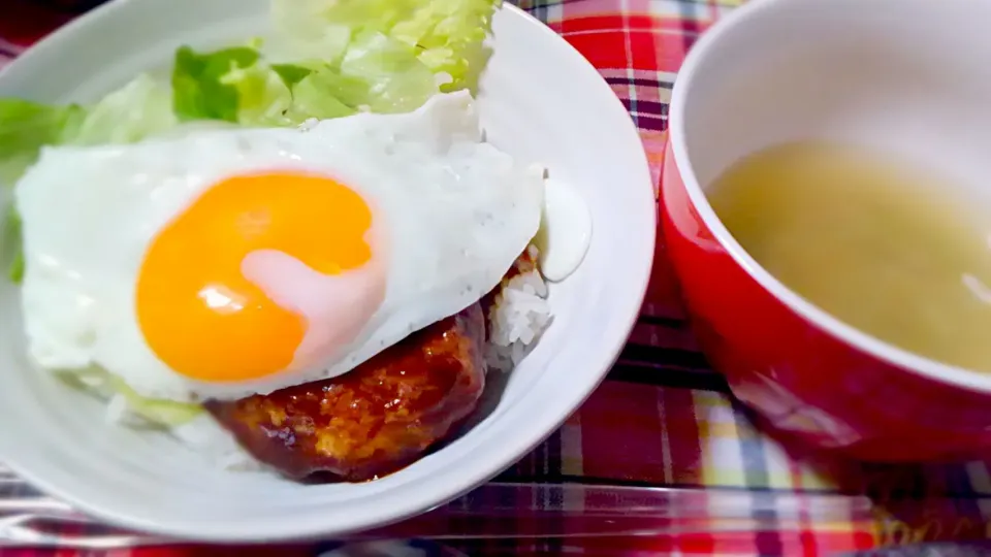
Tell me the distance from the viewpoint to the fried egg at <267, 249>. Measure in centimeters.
About 26.2 cm from the camera.
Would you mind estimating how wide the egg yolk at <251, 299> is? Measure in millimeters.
Looks like 52 mm.
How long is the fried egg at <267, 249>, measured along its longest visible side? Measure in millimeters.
Maybe 110 mm.
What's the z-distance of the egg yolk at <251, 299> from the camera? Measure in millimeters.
257 mm or so.
